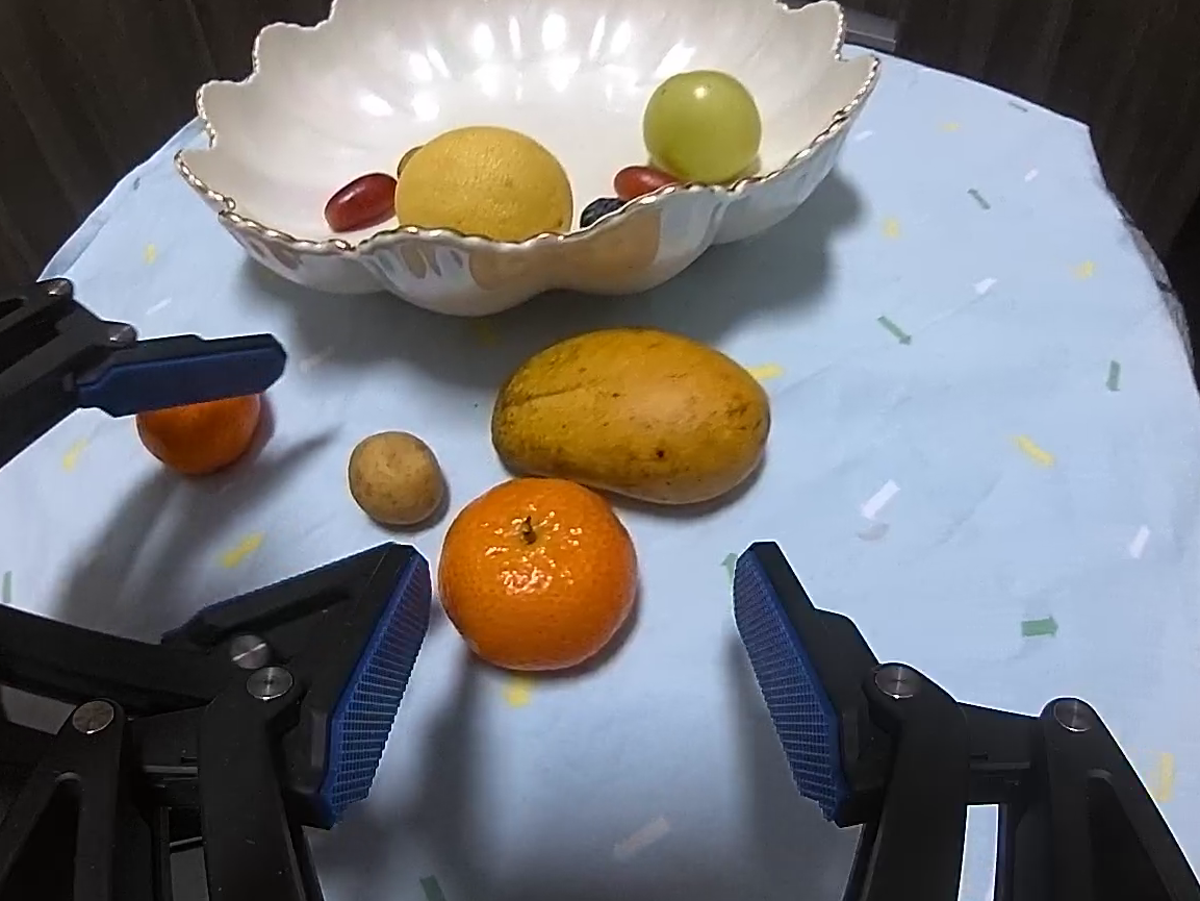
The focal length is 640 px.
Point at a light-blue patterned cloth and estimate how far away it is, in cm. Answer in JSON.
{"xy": [988, 399], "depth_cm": 18.5}
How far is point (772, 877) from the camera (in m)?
0.111
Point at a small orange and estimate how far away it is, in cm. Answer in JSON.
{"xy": [201, 429], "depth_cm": 17.2}
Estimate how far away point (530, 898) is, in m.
0.112
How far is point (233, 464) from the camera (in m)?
0.190
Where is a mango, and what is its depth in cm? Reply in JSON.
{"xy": [632, 414], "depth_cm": 15.9}
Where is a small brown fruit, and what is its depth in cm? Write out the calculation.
Pixel: (396, 476)
Edges: (372, 434), (419, 528)
Apparent span = √((419 − 372)² + (528 − 434)²) = 105 px
Real span ≈ 2.9 cm
Depth = focal length × real span / apparent span = 640 × 2.9 / 105 = 17.7 cm
